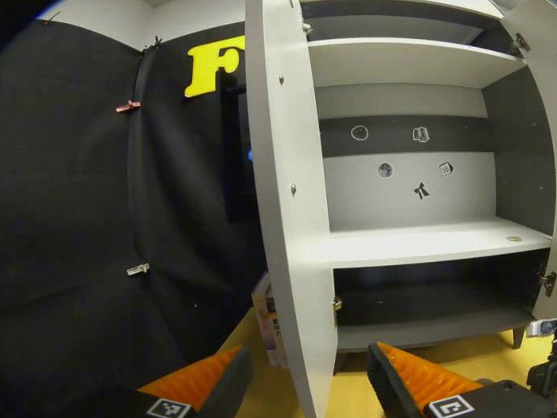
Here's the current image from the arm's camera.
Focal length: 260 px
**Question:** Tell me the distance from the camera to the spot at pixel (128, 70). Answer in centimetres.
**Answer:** The camera is 84.7 centimetres from the spot at pixel (128, 70).

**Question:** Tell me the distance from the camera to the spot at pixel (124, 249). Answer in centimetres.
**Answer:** The camera is 79.5 centimetres from the spot at pixel (124, 249).

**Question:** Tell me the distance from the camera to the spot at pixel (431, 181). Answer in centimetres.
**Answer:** The camera is 59.2 centimetres from the spot at pixel (431, 181).

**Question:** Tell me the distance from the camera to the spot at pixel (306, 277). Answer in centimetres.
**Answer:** The camera is 22.1 centimetres from the spot at pixel (306, 277).

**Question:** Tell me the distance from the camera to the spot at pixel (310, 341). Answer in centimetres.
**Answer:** The camera is 21.8 centimetres from the spot at pixel (310, 341).

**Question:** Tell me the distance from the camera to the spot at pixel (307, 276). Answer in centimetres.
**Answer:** The camera is 22.5 centimetres from the spot at pixel (307, 276).

